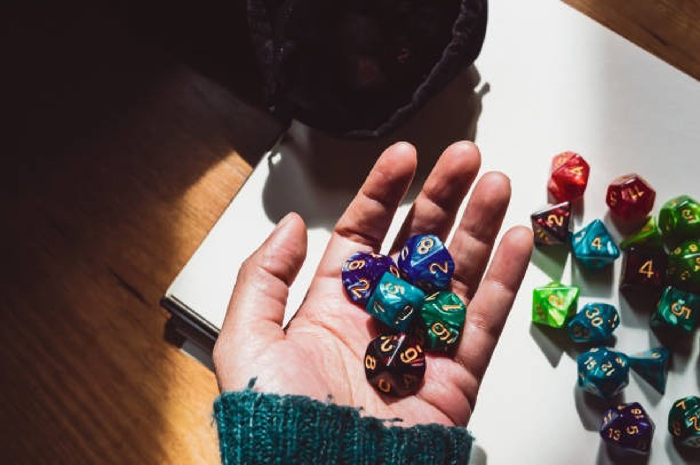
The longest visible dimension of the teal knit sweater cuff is 9.3 cm.
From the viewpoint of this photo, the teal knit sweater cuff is 35.3 cm away.
